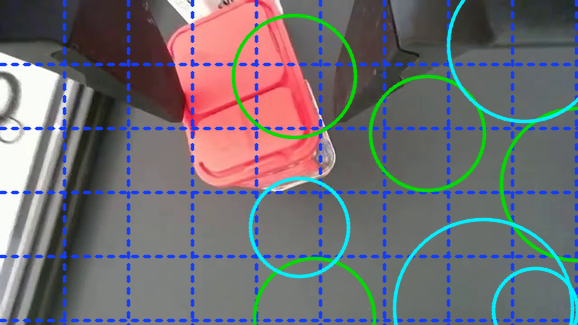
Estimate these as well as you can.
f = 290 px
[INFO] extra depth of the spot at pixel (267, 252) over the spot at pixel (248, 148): 7.6 centimeters.
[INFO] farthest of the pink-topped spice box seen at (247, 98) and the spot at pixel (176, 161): The spot at pixel (176, 161).
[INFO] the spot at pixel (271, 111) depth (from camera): 10.0 centimeters.
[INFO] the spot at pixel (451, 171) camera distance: 16.1 centimeters.
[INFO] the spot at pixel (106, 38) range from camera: 6.5 centimeters.
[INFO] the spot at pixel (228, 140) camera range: 10.2 centimeters.
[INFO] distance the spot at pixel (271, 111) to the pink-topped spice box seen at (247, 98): 1.0 centimeters.
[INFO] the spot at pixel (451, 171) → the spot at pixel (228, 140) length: 12.5 centimeters.
